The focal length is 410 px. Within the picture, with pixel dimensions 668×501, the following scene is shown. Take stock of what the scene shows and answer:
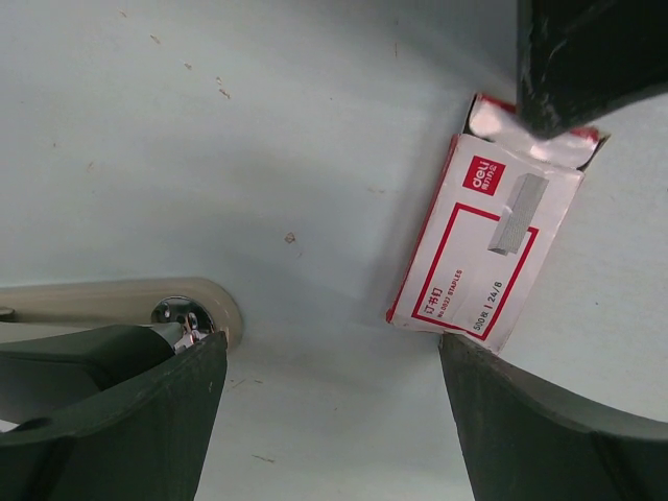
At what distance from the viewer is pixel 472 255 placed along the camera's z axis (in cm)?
12.8

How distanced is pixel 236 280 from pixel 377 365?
0.066 meters

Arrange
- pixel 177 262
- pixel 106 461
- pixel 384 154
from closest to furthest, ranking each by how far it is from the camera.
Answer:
pixel 106 461, pixel 384 154, pixel 177 262

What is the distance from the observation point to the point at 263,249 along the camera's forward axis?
0.508 ft

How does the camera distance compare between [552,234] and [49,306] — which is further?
[49,306]

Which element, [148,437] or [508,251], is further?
[508,251]

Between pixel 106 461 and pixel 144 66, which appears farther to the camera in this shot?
pixel 144 66

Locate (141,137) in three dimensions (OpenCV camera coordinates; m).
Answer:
(-0.072, -0.043, 0.149)

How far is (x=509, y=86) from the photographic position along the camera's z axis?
118mm

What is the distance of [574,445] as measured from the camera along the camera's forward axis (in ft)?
0.218

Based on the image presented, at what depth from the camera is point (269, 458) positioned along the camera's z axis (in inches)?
7.66

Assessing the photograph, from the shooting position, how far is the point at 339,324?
0.159 m

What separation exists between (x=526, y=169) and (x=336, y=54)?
2.62 inches

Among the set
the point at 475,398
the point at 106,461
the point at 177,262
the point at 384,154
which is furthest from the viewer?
the point at 177,262

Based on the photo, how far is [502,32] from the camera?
11.4 cm

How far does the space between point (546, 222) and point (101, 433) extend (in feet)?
0.397

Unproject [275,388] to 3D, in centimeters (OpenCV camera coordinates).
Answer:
(-2.7, 5.9, 17.8)

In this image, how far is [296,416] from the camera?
0.595ft

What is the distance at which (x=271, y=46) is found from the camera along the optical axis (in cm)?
12.8

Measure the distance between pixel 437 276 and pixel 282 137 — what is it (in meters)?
0.070

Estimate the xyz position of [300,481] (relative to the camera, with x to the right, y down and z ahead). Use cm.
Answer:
(-1.8, 11.0, 19.6)

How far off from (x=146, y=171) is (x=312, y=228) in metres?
0.067

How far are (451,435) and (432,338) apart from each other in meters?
0.047
